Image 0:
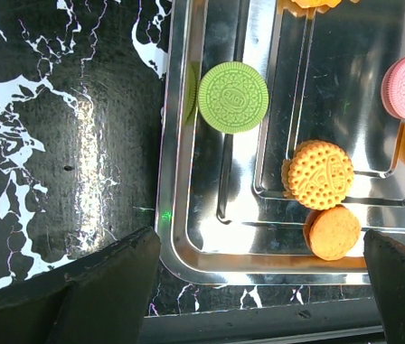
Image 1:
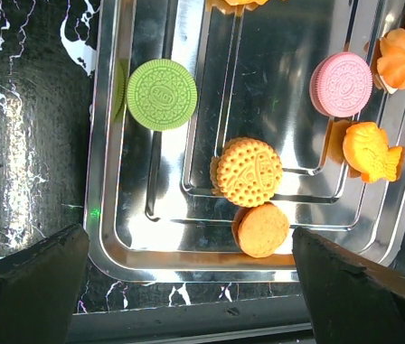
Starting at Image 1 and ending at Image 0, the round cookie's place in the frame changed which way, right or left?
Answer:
right
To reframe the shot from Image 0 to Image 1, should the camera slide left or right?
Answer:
right
